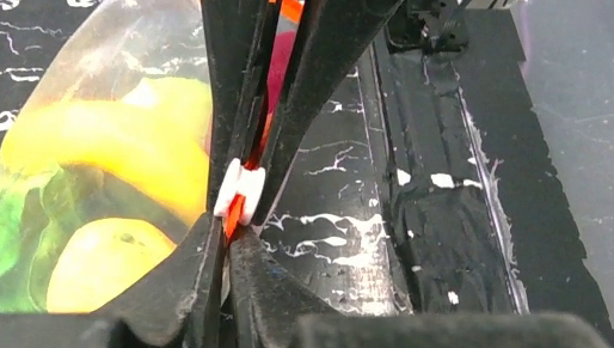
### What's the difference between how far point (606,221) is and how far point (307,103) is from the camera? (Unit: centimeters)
26.9 cm

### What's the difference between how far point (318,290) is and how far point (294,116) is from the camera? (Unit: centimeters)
22.7 cm

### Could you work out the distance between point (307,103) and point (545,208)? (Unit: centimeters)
32.1 cm

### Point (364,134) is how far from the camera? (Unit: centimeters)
42.3 cm

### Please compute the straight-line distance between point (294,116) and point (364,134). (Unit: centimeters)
29.9 cm

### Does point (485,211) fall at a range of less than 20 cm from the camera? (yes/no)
no

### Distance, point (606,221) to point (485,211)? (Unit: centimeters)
8.2 cm

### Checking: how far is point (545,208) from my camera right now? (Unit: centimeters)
39.7 cm

